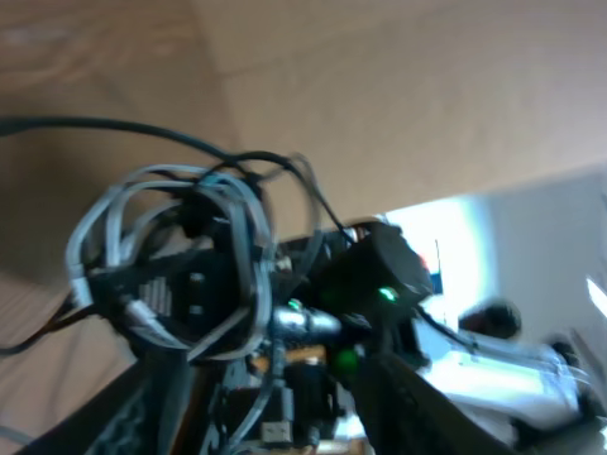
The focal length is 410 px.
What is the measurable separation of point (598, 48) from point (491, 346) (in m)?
0.723

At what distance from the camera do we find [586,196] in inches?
143.48

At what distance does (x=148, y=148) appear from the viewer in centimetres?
51.5

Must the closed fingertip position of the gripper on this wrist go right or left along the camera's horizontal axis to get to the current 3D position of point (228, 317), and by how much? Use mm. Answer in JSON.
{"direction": "left", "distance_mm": 38}

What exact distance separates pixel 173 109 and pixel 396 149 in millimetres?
504

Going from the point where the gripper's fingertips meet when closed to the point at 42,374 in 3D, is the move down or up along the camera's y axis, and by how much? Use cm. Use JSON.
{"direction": "down", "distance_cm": 7.7}

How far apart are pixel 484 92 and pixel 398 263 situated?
2.323ft

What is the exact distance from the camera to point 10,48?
327 millimetres

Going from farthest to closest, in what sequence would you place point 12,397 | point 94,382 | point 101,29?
point 101,29 > point 94,382 > point 12,397

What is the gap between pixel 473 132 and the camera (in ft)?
2.928

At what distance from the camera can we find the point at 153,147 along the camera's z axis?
52.7cm

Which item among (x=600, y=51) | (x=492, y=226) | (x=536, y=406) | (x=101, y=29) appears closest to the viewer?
(x=536, y=406)

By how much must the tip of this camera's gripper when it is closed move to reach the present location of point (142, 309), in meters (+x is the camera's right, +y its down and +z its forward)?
(-0.084, 0.013, 0.133)

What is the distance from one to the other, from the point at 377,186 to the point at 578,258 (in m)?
3.754

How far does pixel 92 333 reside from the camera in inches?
13.77

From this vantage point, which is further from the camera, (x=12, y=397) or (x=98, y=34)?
(x=98, y=34)

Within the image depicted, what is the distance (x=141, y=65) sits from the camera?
54.0cm

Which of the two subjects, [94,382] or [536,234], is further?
[536,234]

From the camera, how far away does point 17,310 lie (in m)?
0.283

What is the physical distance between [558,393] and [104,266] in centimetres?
40.2

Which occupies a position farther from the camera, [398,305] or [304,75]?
[304,75]

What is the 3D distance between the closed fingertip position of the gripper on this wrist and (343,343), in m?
0.242

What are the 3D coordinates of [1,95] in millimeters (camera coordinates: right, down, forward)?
(-241, -106, 308)

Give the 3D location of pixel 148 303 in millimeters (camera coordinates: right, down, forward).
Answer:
(-91, 45, 233)

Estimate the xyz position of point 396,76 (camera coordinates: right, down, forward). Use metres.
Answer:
(0.186, -0.305, 0.843)

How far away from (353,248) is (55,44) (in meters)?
0.350

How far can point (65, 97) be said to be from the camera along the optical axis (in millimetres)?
380
